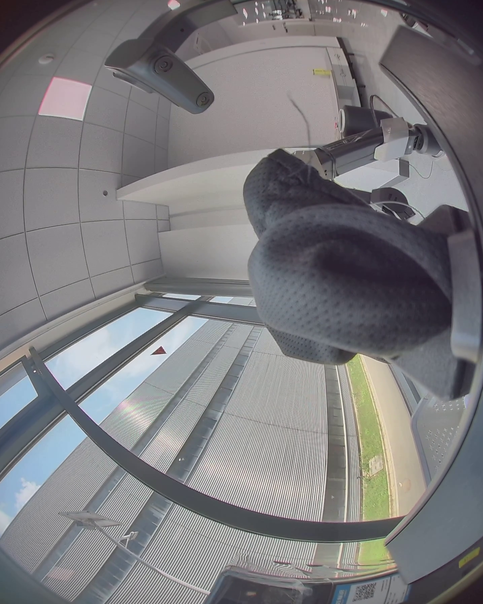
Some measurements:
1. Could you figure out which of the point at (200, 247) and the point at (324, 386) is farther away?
point at (200, 247)
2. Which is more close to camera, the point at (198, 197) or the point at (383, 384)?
point at (383, 384)
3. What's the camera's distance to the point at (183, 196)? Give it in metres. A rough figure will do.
2.1
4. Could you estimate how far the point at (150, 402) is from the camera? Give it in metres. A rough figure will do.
0.8
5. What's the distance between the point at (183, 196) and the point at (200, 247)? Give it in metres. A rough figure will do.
0.7
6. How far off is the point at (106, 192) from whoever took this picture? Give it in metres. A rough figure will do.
1.6
